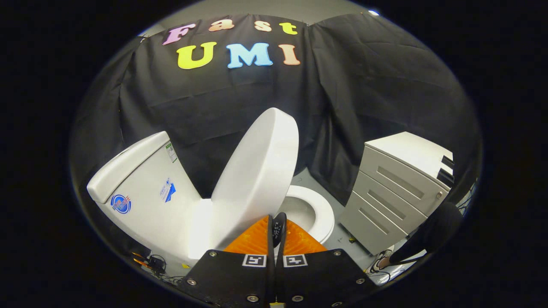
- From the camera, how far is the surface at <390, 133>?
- 0.688m.
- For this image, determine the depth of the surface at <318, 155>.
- 1.222m.
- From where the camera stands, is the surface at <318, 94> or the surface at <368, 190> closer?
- The surface at <368, 190>.
